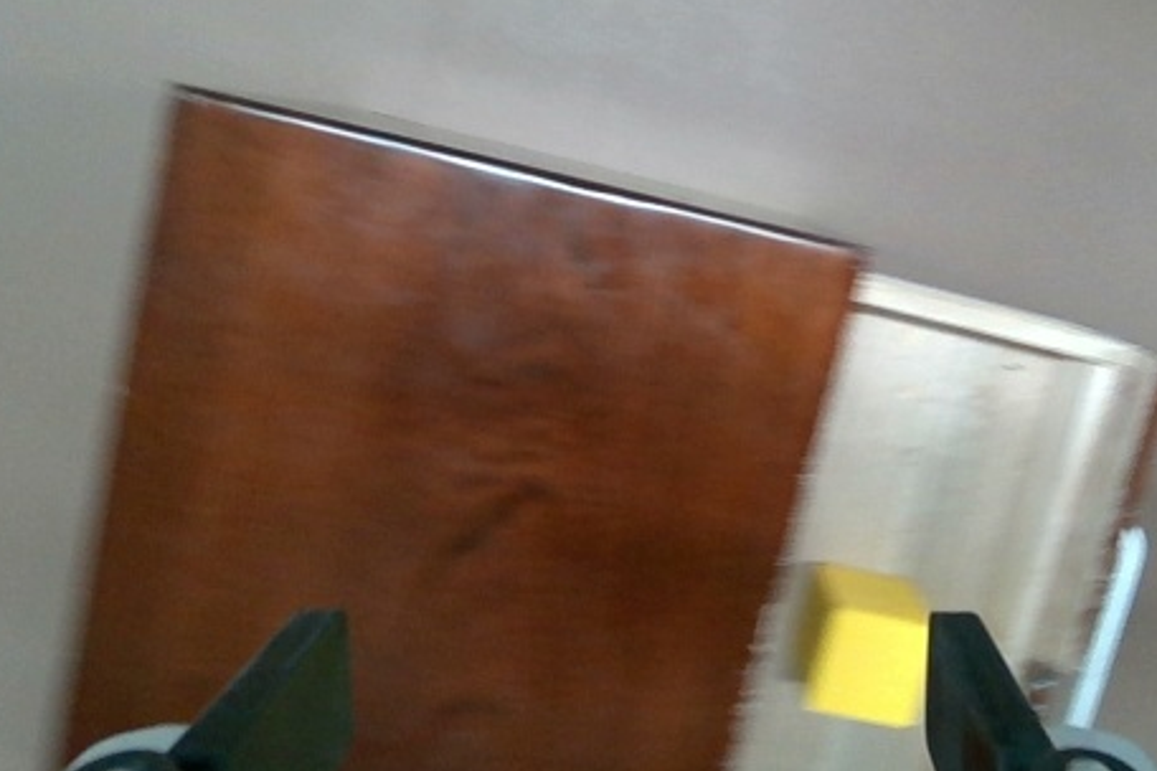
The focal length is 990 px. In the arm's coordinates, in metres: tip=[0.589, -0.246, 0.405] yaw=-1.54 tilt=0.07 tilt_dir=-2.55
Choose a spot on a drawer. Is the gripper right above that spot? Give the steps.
Drawer: pixel (962, 442)
Going straight down, the gripper lands at: (655, 362)
Offset right in the picture ~ 0.144 m
Offset up in the picture ~ -0.065 m
Picture right, in the arm's axes = (cos(yaw), sin(yaw)) = (cos(-1.54), sin(-1.54)) = (0.031, -1.000)
Picture up, in the arm's axes = (-sin(yaw), cos(yaw)) = (1.000, 0.031)
Move = offset right * picture right + offset up * picture up = 0.144 * (0.031, -1.000) + (-0.065) * (1.000, 0.031) = (-0.061, -0.146) m
New position = tip + move = (0.589, -0.246) + (-0.061, -0.146) = (0.528, -0.392) m
Distance to move = sqrt((-0.061)**2 + (-0.146)**2) = 0.158 m
Lined up (within 0.02 m)? 0.158 >= 0.02, so no
